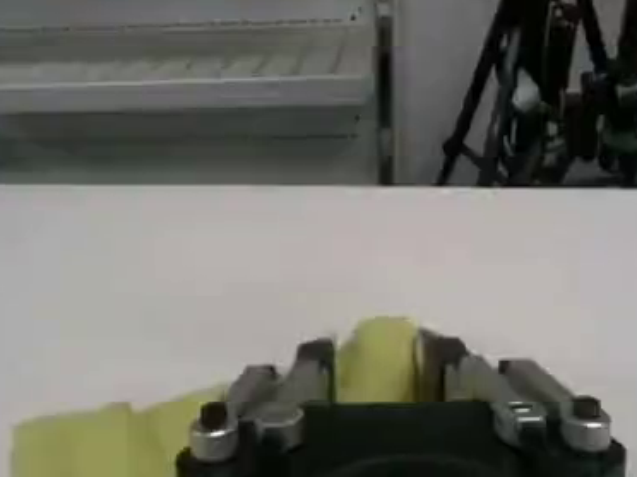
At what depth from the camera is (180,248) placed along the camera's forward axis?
0.304 metres

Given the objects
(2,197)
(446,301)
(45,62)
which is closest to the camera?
(446,301)

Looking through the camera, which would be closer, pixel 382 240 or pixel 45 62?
pixel 382 240

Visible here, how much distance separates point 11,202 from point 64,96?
0.539 m

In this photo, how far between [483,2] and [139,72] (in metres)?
0.715

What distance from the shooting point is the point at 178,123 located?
1216 mm

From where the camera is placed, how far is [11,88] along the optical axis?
2.837 ft

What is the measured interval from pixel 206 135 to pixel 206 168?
77 millimetres

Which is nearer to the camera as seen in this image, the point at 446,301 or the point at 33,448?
the point at 33,448

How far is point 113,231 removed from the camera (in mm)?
325

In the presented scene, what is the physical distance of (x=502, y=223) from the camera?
0.980 feet

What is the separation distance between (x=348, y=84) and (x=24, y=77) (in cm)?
51.6

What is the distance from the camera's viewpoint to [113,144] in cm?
125.6

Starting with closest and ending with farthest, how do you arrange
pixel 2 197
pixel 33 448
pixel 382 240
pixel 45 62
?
pixel 33 448
pixel 382 240
pixel 2 197
pixel 45 62

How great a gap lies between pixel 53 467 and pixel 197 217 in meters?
0.166

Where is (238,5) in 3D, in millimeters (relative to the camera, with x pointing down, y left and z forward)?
(-452, 152, 1115)

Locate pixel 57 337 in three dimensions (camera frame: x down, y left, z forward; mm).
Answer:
(42, 110, 249)

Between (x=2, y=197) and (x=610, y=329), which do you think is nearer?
(x=610, y=329)

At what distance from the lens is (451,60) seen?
1.223m

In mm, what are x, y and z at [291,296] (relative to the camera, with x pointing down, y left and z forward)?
(26, 11, 260)

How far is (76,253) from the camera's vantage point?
1.011 ft

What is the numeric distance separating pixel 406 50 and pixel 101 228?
1.018 m

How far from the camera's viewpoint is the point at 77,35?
1.124m
